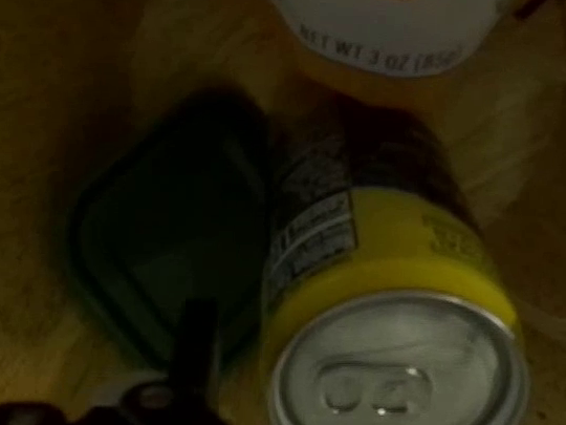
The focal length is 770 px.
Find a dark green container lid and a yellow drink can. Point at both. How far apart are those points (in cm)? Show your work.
Dark green container lid: pixel (173, 219), depth: about 25.4 cm
Yellow drink can: pixel (399, 387), depth: about 16.3 cm
Offset across the image: about 7.0 cm
Depth offset = 25.4 - 16.3 = 9.1 cm
Straight-line distance = sqrt(offset across the image^2 + depth offset^2) = sqrt(7.0^2 + 9.1^2) = 11.5 cm
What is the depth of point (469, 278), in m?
0.152
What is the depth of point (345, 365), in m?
0.162
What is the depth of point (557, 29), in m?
0.261
